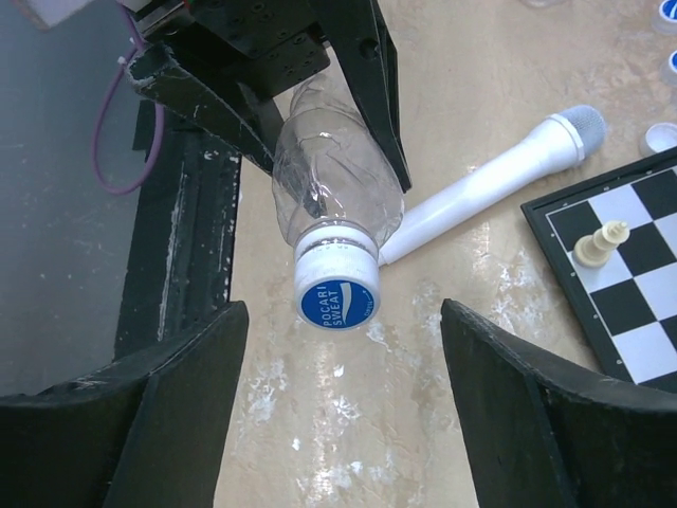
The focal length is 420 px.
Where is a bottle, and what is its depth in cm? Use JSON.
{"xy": [336, 191], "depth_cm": 16.1}
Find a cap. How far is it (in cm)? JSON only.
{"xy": [336, 291], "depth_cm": 13.5}
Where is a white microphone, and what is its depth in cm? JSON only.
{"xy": [569, 134], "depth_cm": 32.9}
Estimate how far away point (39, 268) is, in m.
0.44
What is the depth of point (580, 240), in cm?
32.2
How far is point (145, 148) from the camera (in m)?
0.46
